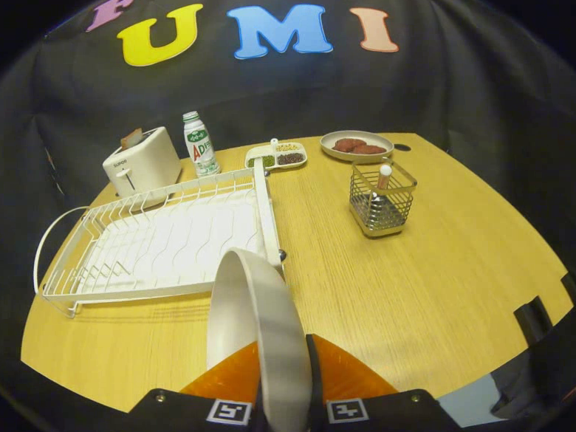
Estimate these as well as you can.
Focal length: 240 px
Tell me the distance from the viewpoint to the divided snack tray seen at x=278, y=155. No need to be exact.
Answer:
61 cm.
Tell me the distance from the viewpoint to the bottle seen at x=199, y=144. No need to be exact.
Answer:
50 cm.
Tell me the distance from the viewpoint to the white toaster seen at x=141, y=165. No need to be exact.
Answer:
43 cm.
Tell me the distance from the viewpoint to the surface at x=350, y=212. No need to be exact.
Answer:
40 cm.
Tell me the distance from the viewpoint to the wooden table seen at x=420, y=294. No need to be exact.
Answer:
24 cm.
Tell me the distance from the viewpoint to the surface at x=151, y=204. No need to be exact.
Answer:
48 cm.
